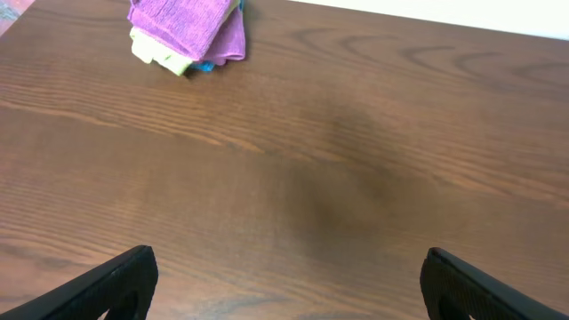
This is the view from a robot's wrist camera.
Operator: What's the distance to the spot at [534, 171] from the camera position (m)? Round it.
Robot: 0.41 m.
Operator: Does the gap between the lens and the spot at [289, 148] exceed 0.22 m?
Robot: Yes.
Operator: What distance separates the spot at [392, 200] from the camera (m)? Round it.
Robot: 0.39 m.
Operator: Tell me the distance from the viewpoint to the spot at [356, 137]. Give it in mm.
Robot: 431 mm.
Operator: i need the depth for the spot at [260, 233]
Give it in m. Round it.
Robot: 0.36 m.
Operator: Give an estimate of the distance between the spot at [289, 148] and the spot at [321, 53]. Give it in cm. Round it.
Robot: 20 cm.
